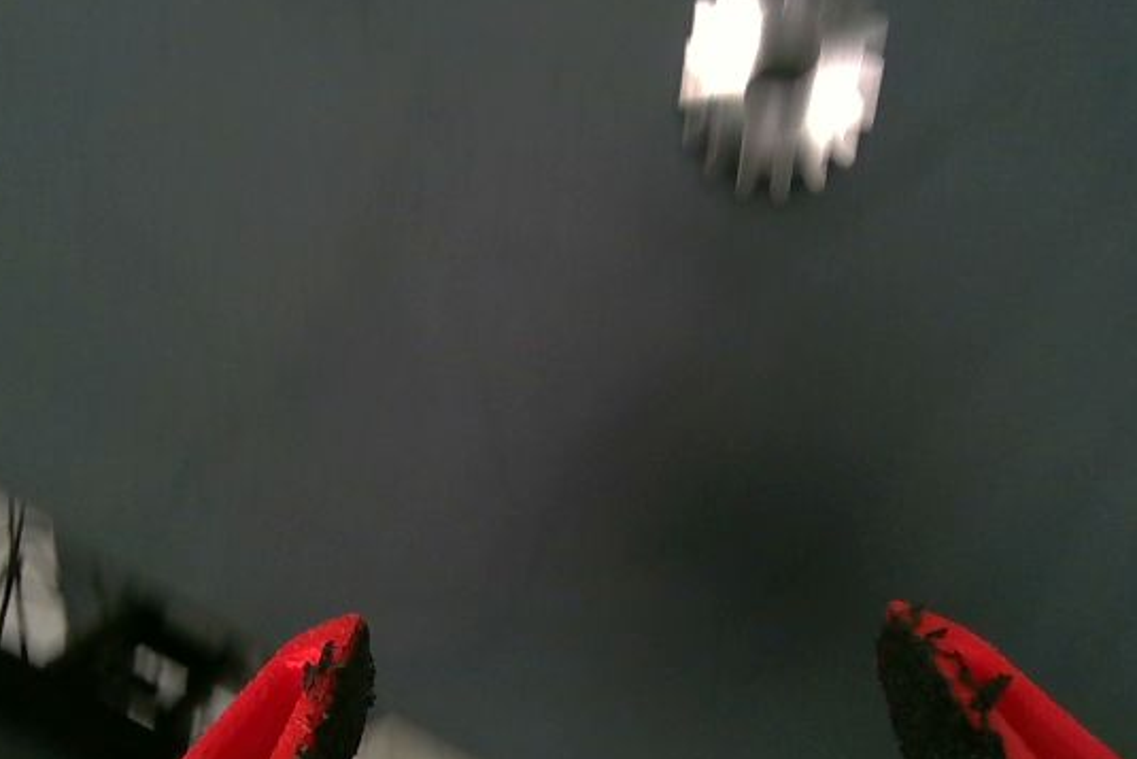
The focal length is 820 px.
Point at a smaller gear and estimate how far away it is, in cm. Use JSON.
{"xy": [785, 45], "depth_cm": 21.1}
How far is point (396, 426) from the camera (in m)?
0.25
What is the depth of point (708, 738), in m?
0.28
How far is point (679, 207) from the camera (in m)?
0.23
